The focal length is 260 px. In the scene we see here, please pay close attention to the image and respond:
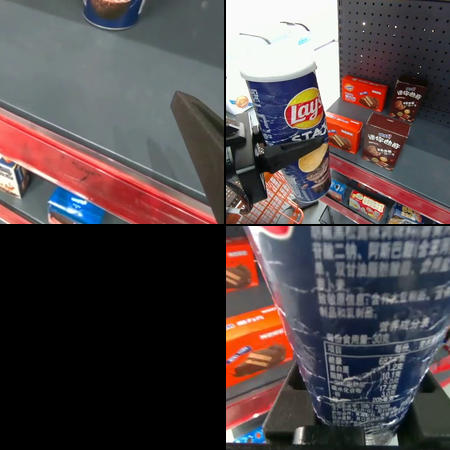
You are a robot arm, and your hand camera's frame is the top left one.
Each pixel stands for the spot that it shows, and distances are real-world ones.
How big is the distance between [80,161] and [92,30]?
5.77 inches

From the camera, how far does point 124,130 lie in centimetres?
21.0

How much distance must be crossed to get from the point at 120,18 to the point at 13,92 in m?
0.134

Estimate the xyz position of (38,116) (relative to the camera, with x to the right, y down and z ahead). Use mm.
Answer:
(-58, 4, 201)

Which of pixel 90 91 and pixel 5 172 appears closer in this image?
pixel 90 91

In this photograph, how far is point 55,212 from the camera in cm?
43.3

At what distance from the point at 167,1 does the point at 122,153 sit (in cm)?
21.2

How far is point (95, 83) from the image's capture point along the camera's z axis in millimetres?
232

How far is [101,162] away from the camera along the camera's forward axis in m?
0.192

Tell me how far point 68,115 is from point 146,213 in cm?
9.1

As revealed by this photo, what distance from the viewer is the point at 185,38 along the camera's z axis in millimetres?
285

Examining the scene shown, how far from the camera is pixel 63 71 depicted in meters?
0.234

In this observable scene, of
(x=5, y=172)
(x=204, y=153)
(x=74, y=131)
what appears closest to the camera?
(x=204, y=153)

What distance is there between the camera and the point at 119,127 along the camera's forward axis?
210mm

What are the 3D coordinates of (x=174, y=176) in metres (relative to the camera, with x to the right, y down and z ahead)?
(0.042, 0.045, 0.196)

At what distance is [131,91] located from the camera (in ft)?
0.767

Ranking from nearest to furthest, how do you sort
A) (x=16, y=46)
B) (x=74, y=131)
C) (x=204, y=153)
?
1. (x=204, y=153)
2. (x=74, y=131)
3. (x=16, y=46)

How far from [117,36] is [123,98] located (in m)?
0.079

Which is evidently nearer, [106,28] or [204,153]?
[204,153]

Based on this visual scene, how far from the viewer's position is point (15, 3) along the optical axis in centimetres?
28.3

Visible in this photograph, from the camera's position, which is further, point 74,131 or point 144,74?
point 144,74

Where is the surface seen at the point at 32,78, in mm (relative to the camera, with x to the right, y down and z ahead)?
(-70, -30, 223)

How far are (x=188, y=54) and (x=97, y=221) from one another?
29.5 centimetres
